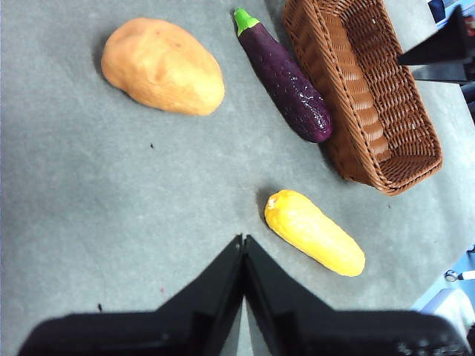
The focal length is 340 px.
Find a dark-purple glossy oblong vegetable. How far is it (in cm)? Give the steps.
Position in the image: (300, 104)
Edge pixels: (264, 85), (297, 64)
Apparent size = √((297 - 264)² + (85 - 64)²) = 39 px
Real size ≈ 4.1 cm
Depth = focal length · real size / apparent size = 340 · 4.1 / 39 = 35.7 cm
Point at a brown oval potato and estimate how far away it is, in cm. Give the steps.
Position in the image: (154, 61)
Edge pixels: (147, 105), (184, 30)
Apparent size = √((184 - 147)² + (105 - 30)²) = 84 px
Real size ≈ 6.2 cm
Depth = focal length · real size / apparent size = 340 · 6.2 / 84 = 25.1 cm
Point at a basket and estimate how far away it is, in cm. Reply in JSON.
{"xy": [383, 144], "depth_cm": 47.8}
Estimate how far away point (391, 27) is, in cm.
46.2
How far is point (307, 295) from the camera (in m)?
0.09
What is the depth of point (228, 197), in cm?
30.4
